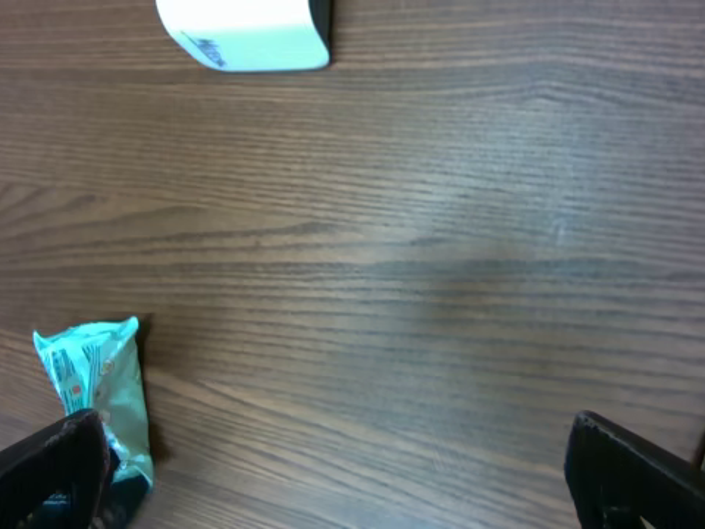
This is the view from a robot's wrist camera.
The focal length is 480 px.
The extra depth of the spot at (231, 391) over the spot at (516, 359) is 0.051 meters.
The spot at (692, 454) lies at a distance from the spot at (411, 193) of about 0.202 meters.
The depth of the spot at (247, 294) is 0.316 meters.
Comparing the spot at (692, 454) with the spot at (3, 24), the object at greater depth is the spot at (3, 24).
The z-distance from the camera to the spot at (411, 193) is 0.283 meters.
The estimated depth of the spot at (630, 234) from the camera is 0.254 meters.
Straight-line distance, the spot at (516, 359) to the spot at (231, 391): 0.186 meters.
